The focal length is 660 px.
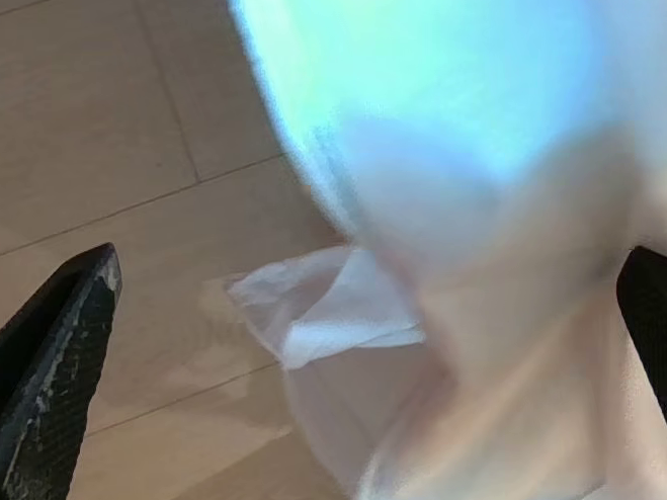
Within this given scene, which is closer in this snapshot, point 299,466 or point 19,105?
point 19,105

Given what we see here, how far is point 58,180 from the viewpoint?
648 mm

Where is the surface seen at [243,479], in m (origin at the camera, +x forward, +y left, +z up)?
(0.734, 0.104, -0.264)

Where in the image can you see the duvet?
[503, 370]

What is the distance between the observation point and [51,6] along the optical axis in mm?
630

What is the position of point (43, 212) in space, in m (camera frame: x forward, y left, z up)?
(0.647, 0.289, 0.038)

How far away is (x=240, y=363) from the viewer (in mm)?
717

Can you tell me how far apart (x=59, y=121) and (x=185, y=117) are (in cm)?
12.3

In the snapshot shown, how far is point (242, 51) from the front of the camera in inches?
26.82

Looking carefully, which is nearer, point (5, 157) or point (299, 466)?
point (5, 157)

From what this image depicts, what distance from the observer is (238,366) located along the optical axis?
0.717 metres

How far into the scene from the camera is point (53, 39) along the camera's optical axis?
634mm

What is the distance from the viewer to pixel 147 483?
2.325ft

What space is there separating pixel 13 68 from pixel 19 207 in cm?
13.2

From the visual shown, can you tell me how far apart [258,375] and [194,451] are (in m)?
0.113

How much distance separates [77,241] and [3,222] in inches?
2.81

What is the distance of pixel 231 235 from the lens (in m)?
0.699
